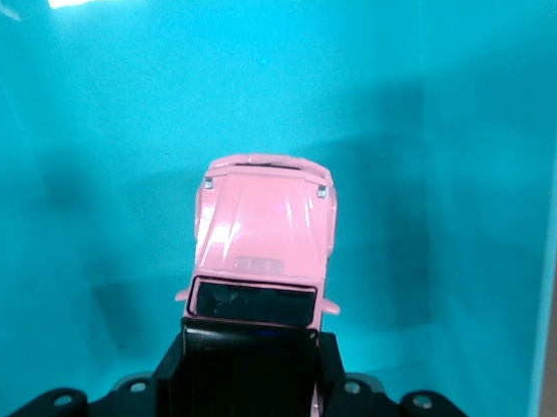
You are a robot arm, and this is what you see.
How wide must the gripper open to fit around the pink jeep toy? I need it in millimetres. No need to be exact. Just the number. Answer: 49
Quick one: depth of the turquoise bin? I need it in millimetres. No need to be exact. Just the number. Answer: 201
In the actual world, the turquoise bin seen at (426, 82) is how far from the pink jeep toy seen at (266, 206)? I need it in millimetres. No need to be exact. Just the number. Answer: 120
